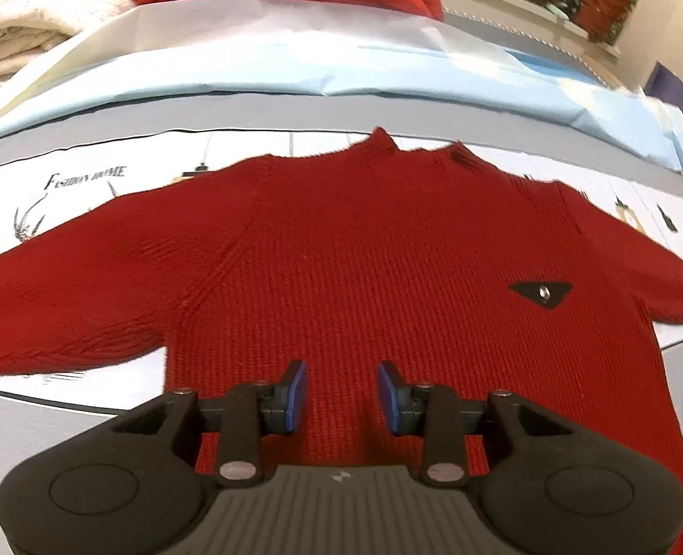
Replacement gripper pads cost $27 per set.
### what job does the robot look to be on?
Probably folding or handling clothing

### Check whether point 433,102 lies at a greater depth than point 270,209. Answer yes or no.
yes

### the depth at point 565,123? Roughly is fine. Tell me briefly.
Estimated at 54 cm.

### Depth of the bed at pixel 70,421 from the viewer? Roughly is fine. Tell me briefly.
Roughly 19 cm from the viewpoint.

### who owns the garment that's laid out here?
The photo doesn't show who owns it, so I can't tell.

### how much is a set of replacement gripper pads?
A set costs $27.

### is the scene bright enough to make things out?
Yes, it's well lit and the main items are easy to see.

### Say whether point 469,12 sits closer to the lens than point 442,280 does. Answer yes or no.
no

